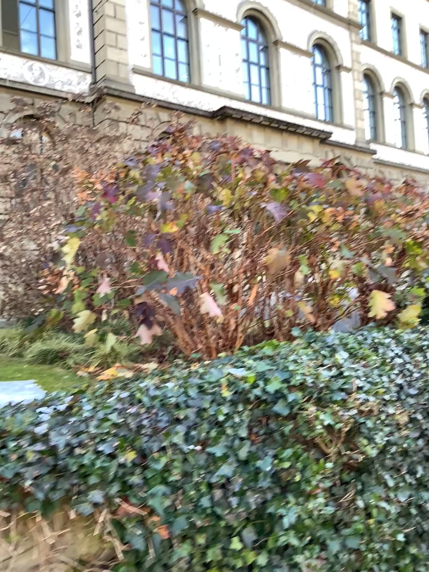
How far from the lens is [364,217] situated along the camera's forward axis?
12.1 feet

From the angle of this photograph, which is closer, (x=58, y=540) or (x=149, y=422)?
(x=58, y=540)

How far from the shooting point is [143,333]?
9.23 feet

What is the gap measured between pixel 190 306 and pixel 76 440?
64.5 inches

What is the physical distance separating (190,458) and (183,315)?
1.43 meters

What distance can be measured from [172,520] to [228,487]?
25 centimetres

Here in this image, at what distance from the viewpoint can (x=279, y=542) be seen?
1929 mm

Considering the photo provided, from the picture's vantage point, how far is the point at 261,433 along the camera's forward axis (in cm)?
208

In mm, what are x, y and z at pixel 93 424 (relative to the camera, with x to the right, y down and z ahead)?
(-455, 551, 1806)

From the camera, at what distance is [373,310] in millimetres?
3611

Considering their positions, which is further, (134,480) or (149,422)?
(149,422)

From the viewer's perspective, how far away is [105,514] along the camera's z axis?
1708 mm

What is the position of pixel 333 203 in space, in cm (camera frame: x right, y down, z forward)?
(94, -60, 373)

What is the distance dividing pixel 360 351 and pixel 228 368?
0.84 metres

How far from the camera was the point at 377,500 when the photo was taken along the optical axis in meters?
2.21

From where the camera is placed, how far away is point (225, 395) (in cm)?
213

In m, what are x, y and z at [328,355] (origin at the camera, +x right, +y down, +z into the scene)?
(0.61, 0.40, 2.50)

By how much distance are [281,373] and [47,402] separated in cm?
106

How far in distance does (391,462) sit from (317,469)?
58cm

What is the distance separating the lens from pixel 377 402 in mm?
2443
